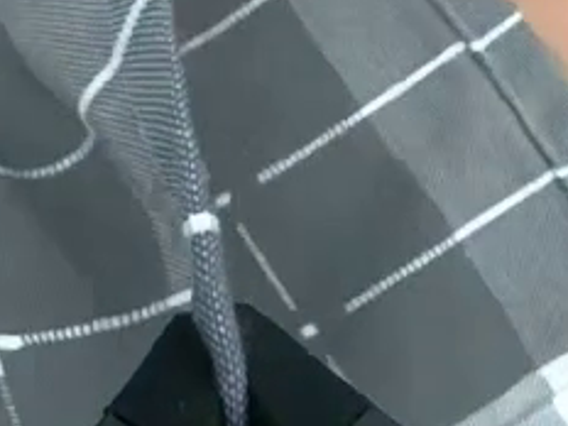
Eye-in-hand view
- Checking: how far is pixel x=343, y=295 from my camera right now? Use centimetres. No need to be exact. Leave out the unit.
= 16
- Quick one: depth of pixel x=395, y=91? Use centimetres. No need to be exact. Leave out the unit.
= 17
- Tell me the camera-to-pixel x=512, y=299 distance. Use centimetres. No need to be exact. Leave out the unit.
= 16
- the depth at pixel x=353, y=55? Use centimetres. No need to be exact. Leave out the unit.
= 17
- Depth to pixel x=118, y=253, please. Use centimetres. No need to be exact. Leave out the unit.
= 15
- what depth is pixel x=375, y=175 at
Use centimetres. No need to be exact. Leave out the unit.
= 16
